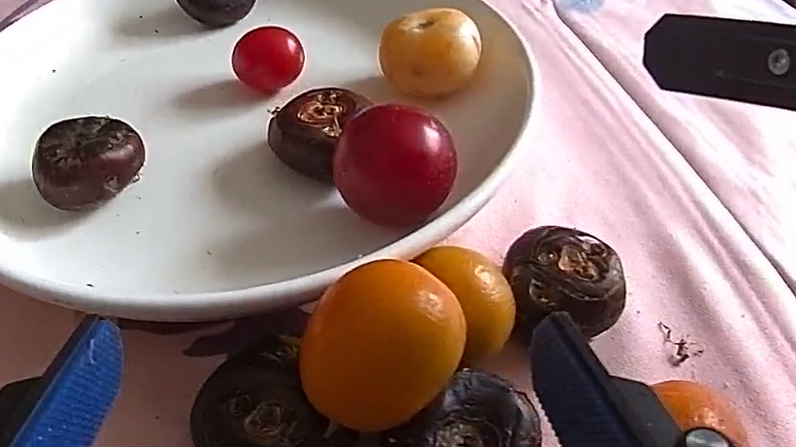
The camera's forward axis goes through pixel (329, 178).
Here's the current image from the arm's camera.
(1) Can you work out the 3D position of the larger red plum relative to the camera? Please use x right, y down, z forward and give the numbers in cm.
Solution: (2.0, -0.1, 17.3)
